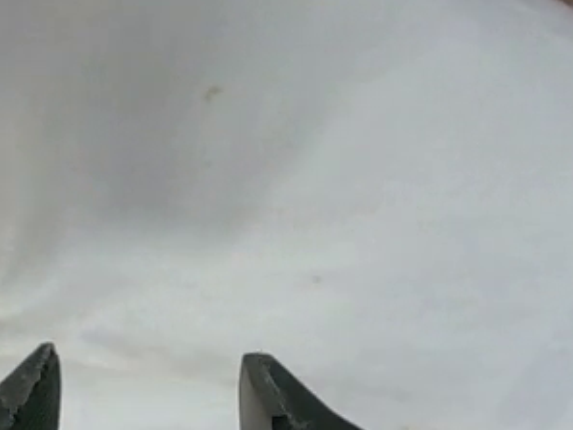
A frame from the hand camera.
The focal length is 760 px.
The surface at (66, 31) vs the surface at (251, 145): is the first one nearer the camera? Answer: yes
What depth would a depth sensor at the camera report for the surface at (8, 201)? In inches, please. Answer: 6in
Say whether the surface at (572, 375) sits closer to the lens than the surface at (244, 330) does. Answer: no
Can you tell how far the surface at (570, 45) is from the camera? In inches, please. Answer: 7in
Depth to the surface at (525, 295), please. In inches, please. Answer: 9in
